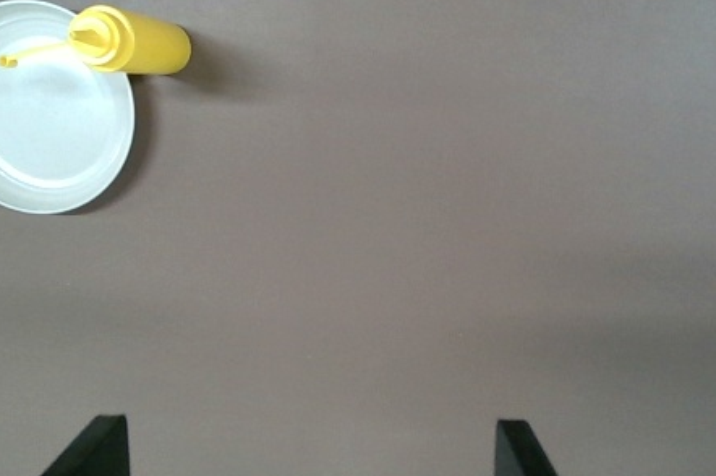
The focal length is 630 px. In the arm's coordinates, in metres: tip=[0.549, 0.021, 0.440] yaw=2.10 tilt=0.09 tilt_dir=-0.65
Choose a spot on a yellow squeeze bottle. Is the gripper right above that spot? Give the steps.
Yellow squeeze bottle: pixel (112, 39)
Where the gripper would land: (380, 198)
Error right in the picture ~ -0.183 m
Error up in the picture ~ 0.135 m
Picture right, in the arm's axes = (cos(yaw), sin(yaw)) = (cos(2.10), sin(2.10)) = (-0.505, 0.863)
Picture up, in the arm's axes = (-sin(yaw), cos(yaw)) = (-0.863, -0.505)
Move = error right * picture right + error up * picture up = -0.183 * (-0.505, 0.863) + 0.135 * (-0.863, -0.505) = (-0.024, -0.226) m
Target = tip + move = (0.549, 0.021) + (-0.024, -0.226) = (0.525, -0.205) m
Distance to move = sqrt((-0.024)**2 + (-0.226)**2) = 0.227 m
Lined up (within 0.02 m)? 0.227 >= 0.02, so no
